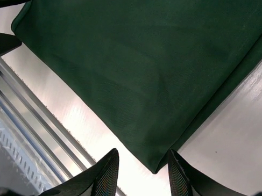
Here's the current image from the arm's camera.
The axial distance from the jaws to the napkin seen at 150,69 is 0.069 m.
